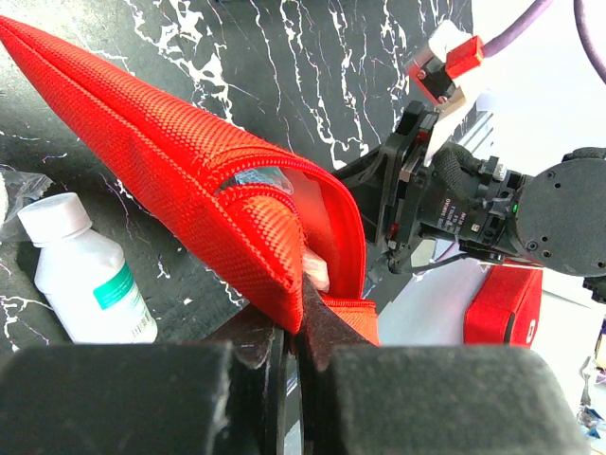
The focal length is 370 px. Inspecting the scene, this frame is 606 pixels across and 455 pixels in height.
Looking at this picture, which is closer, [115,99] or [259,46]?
[115,99]

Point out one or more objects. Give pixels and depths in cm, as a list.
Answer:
- pouch [189,180]: 9.5 cm

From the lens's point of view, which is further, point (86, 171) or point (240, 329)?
point (86, 171)

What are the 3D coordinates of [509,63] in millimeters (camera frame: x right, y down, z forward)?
(356, -276, 611)

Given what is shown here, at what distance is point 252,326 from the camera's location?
0.088m

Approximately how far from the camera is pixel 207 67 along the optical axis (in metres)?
0.266

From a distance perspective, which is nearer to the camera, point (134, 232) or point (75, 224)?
point (75, 224)

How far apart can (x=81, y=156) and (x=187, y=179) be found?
0.528 ft

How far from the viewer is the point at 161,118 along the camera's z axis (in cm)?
10.6

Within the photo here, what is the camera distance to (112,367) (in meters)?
0.032

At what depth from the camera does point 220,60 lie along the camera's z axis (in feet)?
0.894

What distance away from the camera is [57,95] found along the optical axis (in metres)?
0.115

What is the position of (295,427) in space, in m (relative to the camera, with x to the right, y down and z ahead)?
(0.000, 0.226, 0.421)

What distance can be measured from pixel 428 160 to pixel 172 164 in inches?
7.81

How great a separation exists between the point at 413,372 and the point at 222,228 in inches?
2.66

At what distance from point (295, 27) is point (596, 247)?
0.274 meters

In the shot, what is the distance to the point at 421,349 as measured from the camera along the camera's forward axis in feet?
0.109

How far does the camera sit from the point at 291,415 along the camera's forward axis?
0.411 metres
